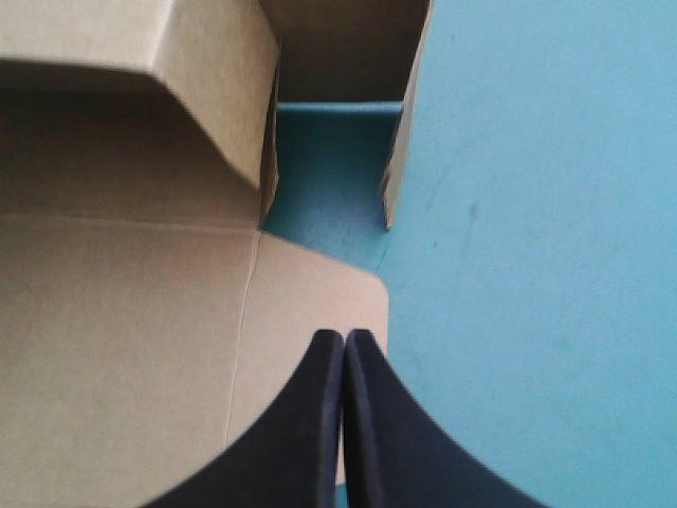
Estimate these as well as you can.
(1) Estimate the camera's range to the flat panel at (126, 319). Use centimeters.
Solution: about 35.3 centimeters
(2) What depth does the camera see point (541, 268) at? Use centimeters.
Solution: about 36.1 centimeters
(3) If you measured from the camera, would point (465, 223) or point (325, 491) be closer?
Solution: point (325, 491)
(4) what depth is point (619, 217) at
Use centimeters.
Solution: about 37.1 centimeters
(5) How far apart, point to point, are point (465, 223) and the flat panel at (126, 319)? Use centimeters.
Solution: about 24.2 centimeters
